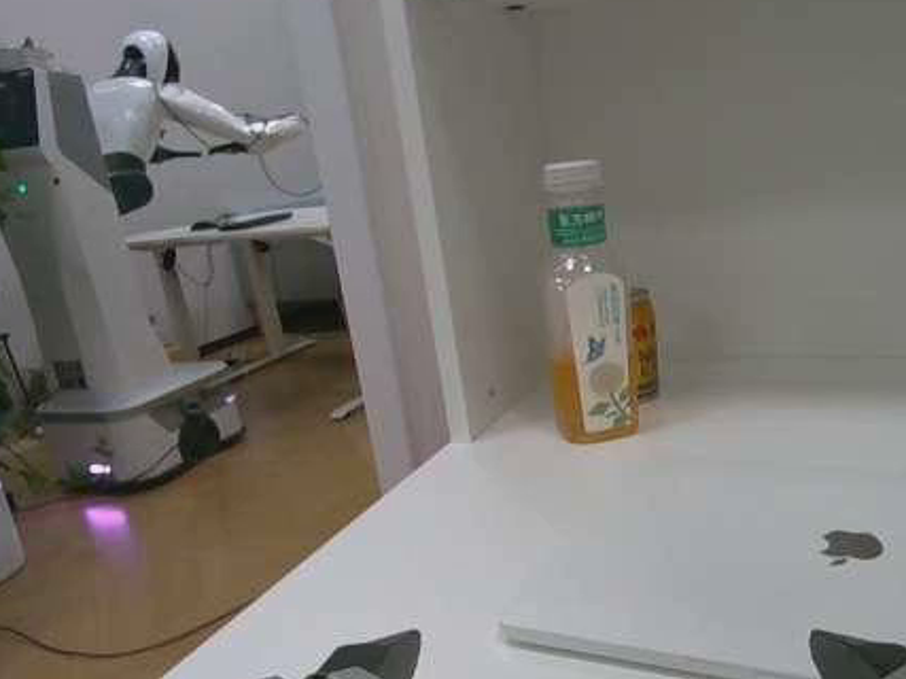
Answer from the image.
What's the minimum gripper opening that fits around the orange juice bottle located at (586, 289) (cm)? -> Approximately 6.0 centimetres.
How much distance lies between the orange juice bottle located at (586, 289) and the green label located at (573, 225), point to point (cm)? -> Roughly 4.6 centimetres in a straight line.
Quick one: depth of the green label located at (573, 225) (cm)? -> Close to 59.1 centimetres.
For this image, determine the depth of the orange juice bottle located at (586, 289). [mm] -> That's 594 millimetres.
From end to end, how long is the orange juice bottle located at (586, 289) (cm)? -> It measures roughly 20.0 centimetres.
